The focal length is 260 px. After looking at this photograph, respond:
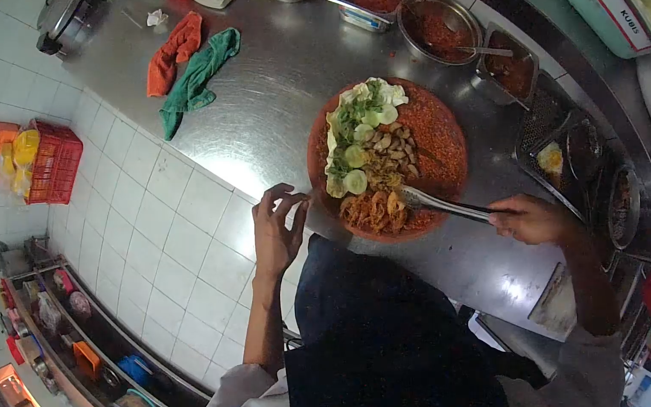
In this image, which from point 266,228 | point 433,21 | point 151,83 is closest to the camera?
point 266,228

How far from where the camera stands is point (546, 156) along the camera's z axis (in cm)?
48.3

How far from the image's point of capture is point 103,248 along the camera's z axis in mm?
1454

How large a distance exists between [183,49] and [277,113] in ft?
1.093

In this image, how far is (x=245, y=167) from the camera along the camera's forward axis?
21.90 inches

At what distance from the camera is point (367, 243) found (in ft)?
1.810

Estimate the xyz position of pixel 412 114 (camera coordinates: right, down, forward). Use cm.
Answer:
(18.2, -18.5, 50.6)

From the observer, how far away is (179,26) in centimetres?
52.5

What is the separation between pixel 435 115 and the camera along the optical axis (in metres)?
0.499

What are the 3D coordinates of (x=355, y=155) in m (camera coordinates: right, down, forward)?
(0.059, -0.095, 0.507)

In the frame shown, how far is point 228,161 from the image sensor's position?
55.6 cm

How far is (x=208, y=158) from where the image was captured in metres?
0.558

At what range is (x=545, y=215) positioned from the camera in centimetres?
27.1

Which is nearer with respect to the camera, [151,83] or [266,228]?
[266,228]

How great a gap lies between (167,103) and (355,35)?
1.649 ft

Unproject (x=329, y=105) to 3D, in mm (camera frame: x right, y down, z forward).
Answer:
(7, -189, 484)

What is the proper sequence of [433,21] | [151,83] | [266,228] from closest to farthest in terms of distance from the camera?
[266,228] → [433,21] → [151,83]

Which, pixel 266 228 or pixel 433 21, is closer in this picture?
pixel 266 228

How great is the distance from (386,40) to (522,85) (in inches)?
14.61

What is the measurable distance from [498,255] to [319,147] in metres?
0.513

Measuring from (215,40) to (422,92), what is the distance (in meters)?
0.512

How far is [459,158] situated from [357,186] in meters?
0.228
